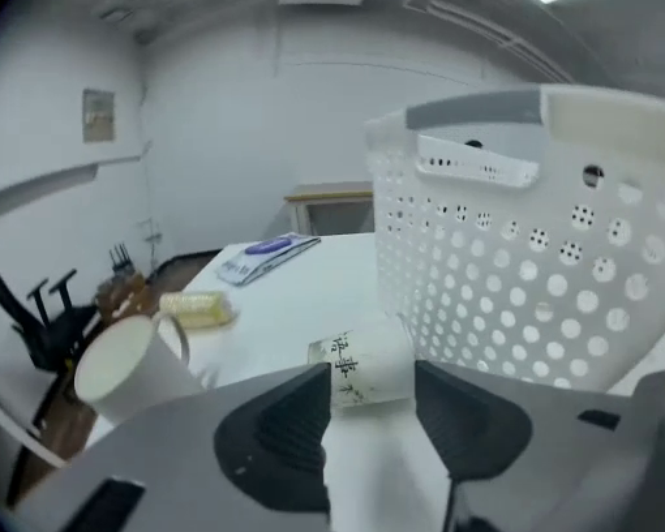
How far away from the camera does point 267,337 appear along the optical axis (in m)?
0.247

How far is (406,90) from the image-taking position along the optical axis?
5.800 ft

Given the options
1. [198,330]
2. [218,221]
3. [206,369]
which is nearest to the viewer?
[206,369]

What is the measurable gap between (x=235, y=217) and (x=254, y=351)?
252.1 centimetres

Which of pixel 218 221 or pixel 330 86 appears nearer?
pixel 330 86

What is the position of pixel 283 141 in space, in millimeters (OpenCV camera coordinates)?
(-587, -1391, 2030)

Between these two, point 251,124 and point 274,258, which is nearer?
point 274,258

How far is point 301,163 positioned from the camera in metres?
2.154

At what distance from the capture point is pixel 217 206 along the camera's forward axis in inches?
90.29

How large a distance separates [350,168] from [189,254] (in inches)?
95.26

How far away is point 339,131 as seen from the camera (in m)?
2.005

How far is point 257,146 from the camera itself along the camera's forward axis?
2.033 metres

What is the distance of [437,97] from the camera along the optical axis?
70.08 inches

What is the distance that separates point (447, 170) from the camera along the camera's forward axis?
0.213 m

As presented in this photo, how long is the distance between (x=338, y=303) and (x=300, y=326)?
66 millimetres

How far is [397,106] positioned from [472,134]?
110.5cm

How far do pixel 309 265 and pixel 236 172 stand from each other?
2.323 meters

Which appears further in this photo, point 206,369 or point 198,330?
point 198,330

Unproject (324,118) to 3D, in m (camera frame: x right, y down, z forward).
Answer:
(-0.147, -1.650, 1.932)

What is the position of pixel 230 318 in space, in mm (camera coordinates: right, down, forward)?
(-147, 74, 269)

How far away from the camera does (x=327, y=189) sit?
5.319 ft

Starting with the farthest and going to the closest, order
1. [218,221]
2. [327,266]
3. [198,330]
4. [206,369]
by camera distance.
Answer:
[218,221], [327,266], [198,330], [206,369]

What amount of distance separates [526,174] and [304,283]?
460 mm
